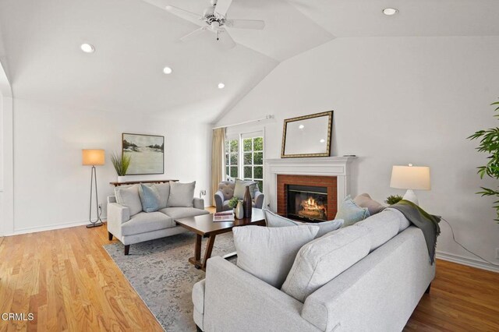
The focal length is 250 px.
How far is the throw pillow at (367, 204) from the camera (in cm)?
235.4
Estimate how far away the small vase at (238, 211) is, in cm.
331.2
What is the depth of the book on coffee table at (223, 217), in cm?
334.8
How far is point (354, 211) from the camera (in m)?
2.033
